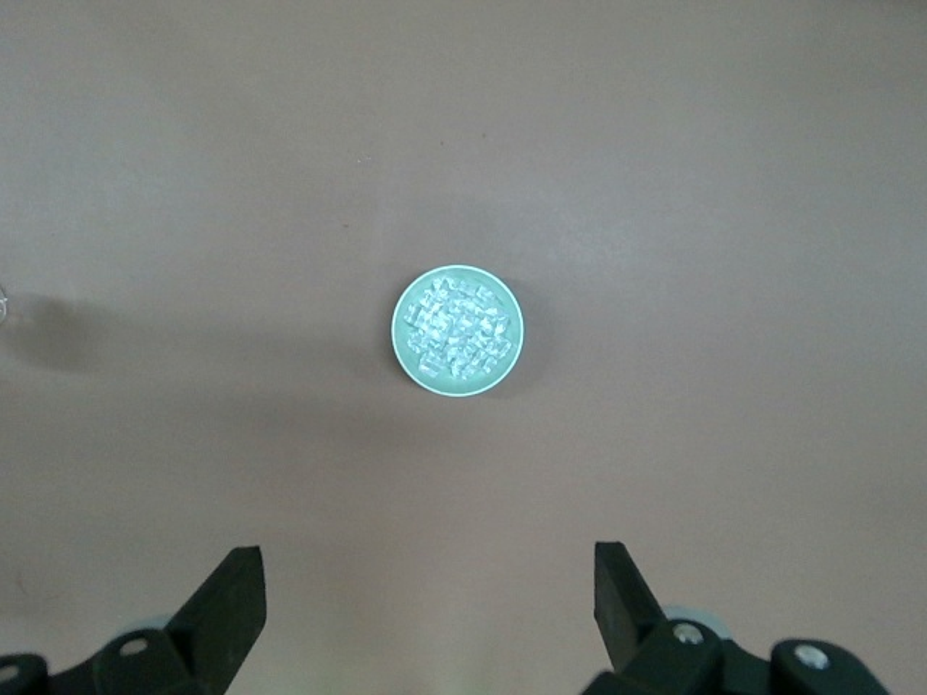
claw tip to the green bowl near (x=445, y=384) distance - 17.2 inches
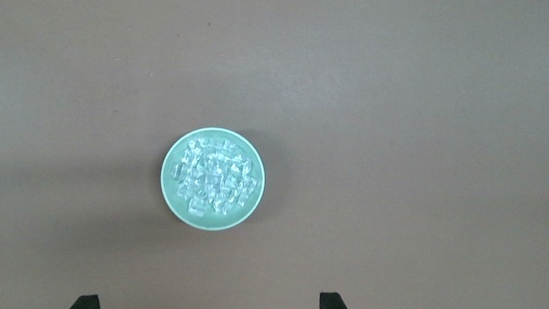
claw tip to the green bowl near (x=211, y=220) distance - 14.2 inches
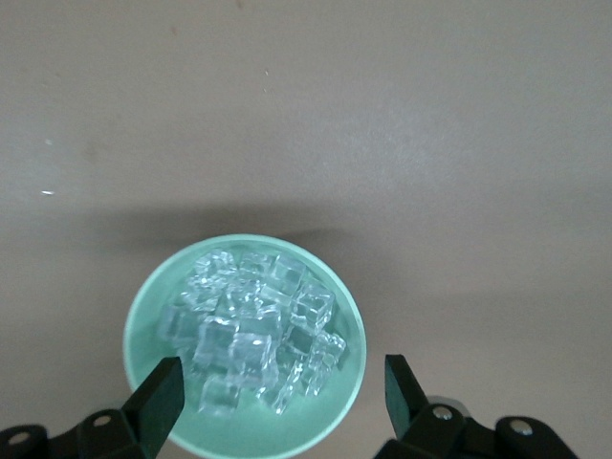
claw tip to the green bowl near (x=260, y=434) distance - 3.8 inches
